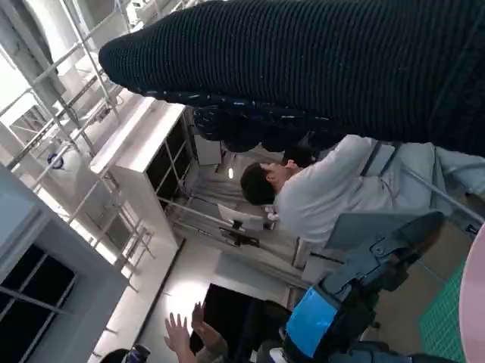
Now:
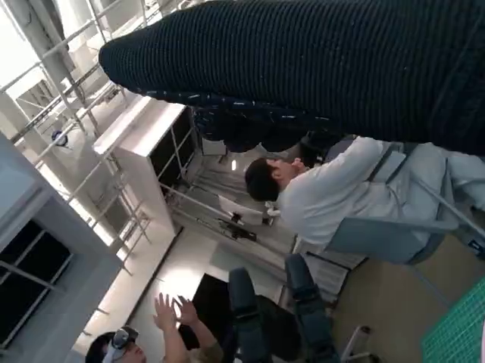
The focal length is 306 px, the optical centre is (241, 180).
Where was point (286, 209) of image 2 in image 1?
[283, 210]
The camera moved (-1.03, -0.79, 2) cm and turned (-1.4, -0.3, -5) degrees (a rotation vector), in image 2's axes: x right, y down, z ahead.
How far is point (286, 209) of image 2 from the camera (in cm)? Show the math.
Match in image 1: (283, 210)
Lens distortion: small
Without the rotation = (283, 210) rotated by (1.4, 0.3, 5) degrees = (282, 206)
Disparity in x = 282 - 286 = -4 px, too small to triangulate
Depth by eye: about 117.1 cm
